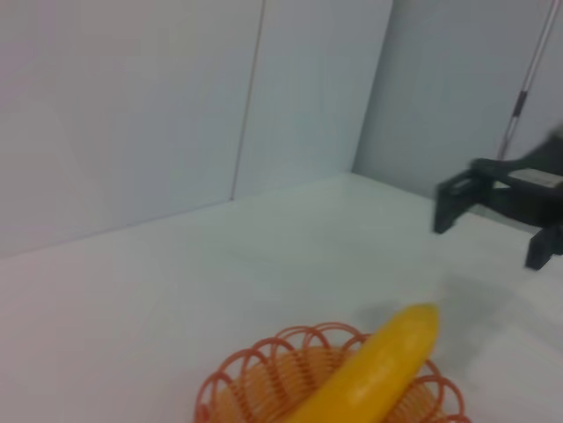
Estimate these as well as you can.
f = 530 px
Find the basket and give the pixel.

265,388

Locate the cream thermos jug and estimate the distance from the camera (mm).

This photo doesn't show any cream thermos jug.

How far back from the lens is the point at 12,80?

Close to 414 millimetres.

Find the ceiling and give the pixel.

I'd need a view that shows the ceiling, and this one doesn't.

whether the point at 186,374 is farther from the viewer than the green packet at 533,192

I'd need a view that shows the green packet, and this one doesn't.

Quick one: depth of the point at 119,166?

Somewhere near 535 millimetres.

